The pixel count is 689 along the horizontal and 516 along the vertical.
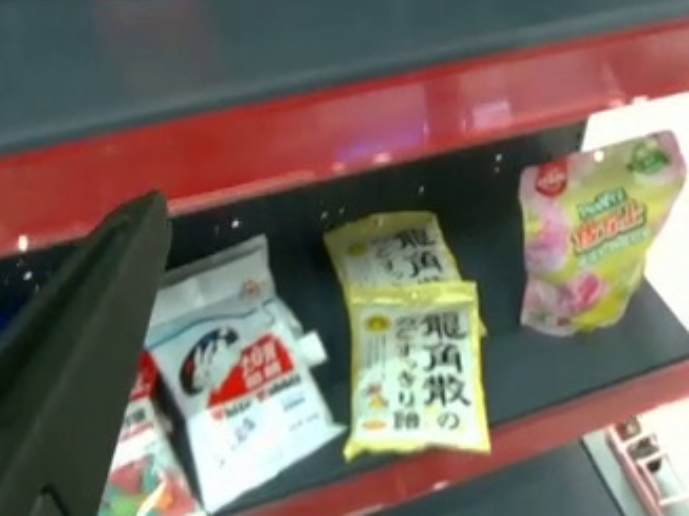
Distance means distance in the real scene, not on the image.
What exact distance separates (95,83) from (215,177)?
2.94 inches

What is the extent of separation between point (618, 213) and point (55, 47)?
1.624 feet

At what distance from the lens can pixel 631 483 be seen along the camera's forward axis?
1.006 m

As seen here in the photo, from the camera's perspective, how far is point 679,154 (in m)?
0.641

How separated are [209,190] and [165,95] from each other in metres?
0.047

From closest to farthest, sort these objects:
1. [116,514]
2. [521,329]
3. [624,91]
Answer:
[624,91], [116,514], [521,329]

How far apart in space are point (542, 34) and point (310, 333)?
42.8 centimetres

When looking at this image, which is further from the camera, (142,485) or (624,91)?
(142,485)

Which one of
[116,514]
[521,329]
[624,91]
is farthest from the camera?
[521,329]

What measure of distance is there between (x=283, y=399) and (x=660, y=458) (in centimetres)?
70.7

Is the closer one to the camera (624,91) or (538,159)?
(624,91)

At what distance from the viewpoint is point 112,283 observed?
0.348 feet

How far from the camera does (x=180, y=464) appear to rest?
2.064 feet

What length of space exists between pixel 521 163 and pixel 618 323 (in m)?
0.226

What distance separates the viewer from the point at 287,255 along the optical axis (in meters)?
0.802

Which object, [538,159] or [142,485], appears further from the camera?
[538,159]

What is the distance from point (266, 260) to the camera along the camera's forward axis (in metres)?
0.732

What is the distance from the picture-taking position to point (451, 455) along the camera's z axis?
64.1 centimetres

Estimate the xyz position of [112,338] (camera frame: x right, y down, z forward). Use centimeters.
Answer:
(-3.4, 1.2, 10.6)

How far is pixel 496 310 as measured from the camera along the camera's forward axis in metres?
0.740

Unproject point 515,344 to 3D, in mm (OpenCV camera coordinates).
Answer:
(179, 90, 714)

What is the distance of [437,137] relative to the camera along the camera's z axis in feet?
1.101

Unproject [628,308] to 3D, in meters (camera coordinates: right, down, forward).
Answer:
(0.310, 0.055, 0.734)
